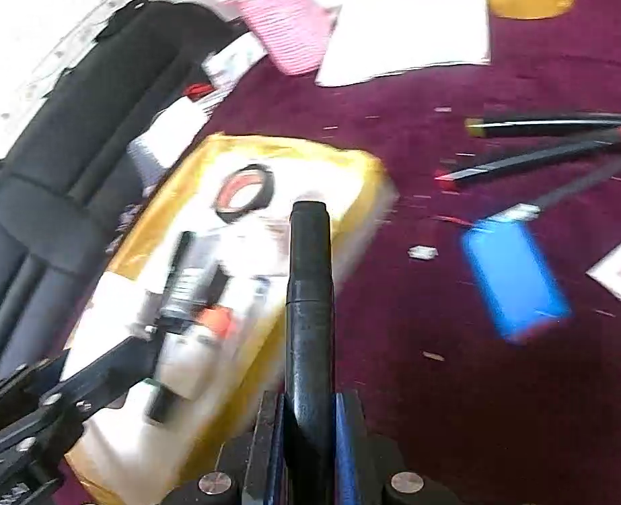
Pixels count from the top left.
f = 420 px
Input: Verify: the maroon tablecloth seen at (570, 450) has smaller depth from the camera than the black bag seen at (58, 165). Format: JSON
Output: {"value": true}
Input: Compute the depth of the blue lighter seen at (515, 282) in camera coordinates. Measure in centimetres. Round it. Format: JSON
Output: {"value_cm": 20}
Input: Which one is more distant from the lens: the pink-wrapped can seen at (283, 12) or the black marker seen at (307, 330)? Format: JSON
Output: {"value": "pink-wrapped can"}
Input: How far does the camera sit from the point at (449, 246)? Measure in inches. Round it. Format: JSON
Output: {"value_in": 10}
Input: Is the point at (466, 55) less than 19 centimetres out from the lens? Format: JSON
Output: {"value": false}
